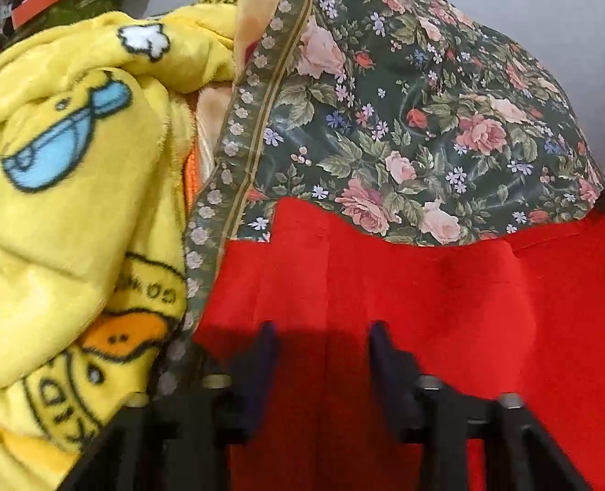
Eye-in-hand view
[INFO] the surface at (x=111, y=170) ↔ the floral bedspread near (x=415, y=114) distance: 11 inches
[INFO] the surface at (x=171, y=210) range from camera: 6 inches
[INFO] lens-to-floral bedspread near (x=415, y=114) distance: 10 inches
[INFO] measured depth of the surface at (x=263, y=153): 9 inches
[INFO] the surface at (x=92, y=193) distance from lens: 4 inches
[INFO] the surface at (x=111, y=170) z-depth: 4 inches
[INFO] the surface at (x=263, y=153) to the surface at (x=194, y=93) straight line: 3 inches
